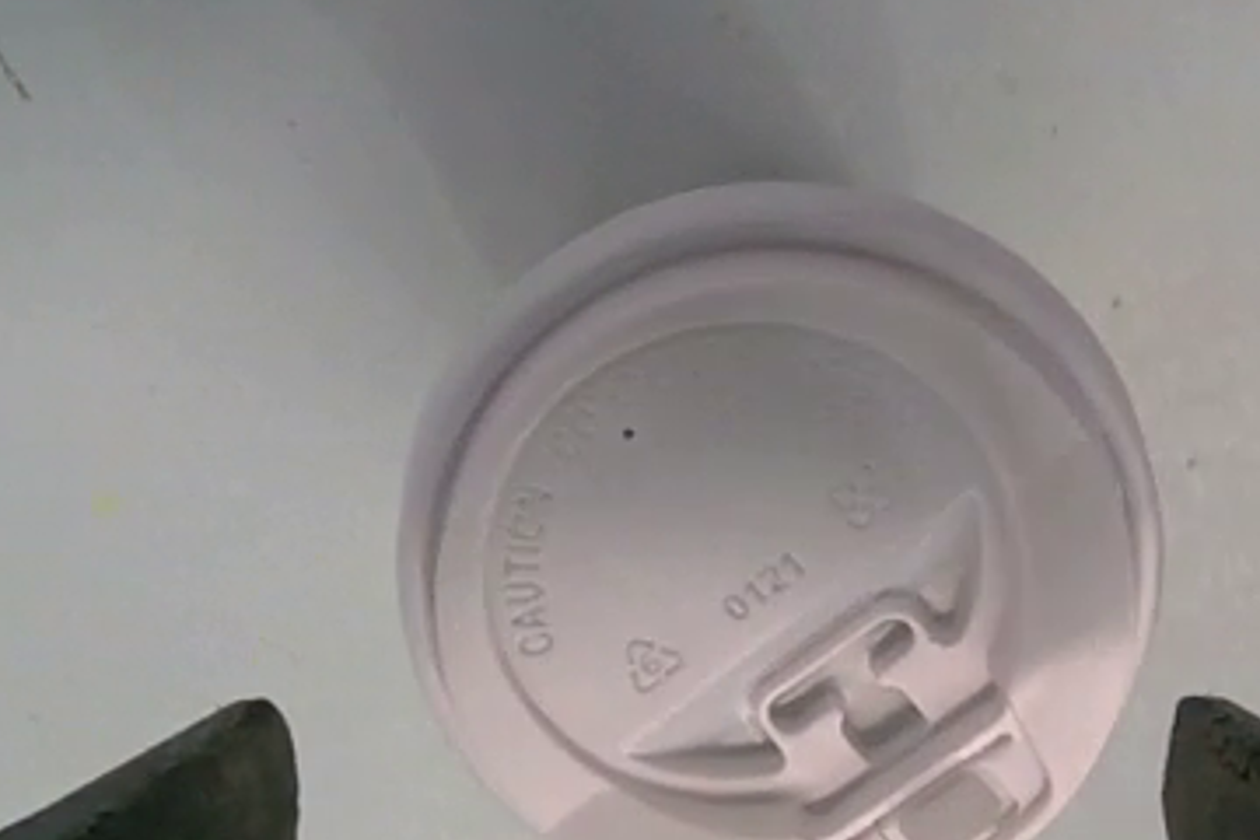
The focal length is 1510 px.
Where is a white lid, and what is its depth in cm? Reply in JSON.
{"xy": [782, 498], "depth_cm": 16.5}
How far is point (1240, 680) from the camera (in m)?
0.288
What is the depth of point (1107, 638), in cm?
17.5
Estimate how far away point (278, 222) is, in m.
0.253
